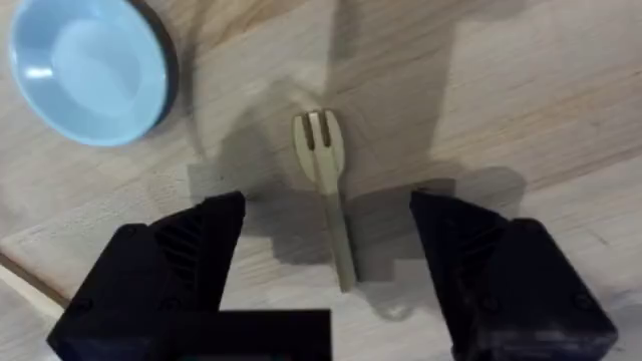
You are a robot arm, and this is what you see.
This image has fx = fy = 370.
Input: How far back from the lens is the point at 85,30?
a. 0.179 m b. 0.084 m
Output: a. 0.179 m
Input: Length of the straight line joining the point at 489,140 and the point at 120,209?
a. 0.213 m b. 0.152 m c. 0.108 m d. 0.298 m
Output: a. 0.213 m
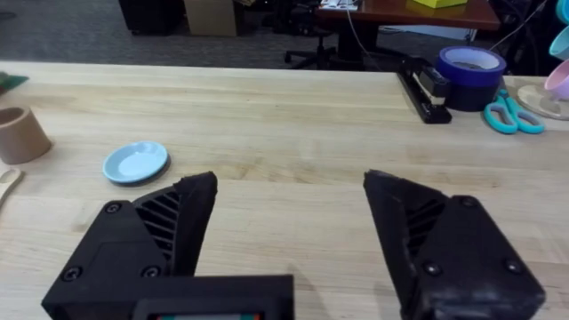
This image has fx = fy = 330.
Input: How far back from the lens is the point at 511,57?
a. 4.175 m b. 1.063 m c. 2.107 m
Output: c. 2.107 m
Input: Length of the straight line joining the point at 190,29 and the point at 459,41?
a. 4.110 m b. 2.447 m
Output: b. 2.447 m
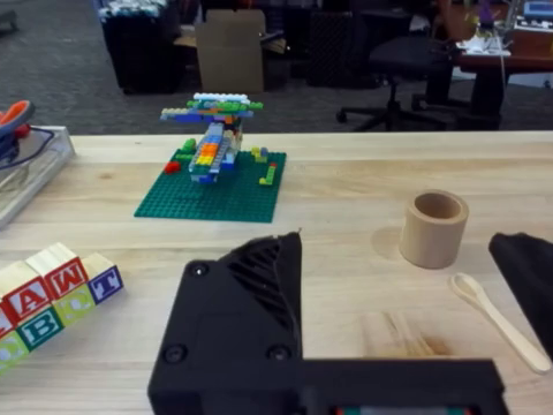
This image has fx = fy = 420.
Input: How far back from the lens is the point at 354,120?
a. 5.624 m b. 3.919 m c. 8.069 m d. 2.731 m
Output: d. 2.731 m
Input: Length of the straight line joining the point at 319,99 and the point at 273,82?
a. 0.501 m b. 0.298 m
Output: a. 0.501 m
